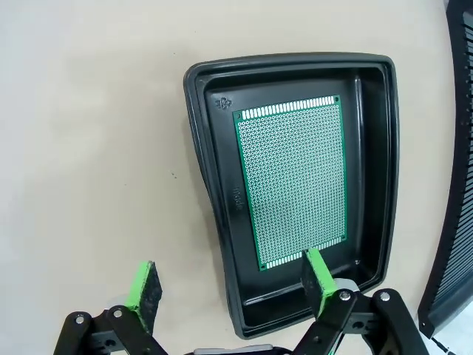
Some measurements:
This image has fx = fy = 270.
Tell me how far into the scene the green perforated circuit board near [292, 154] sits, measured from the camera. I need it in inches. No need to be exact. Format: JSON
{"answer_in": 7}

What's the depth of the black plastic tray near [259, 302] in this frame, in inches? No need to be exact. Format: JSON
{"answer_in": 8}

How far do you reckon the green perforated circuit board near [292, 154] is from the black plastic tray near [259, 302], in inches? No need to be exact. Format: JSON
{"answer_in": 5}

